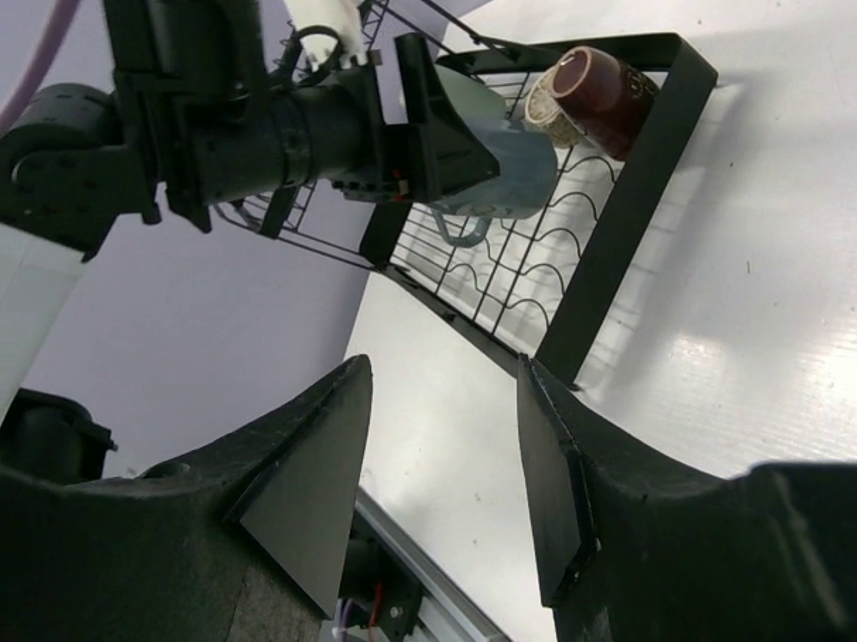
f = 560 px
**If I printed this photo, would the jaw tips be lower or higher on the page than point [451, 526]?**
higher

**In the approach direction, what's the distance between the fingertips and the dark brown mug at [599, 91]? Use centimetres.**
30.2

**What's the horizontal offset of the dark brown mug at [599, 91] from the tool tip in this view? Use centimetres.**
10.6 to the right

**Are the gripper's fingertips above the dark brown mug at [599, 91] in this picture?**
no

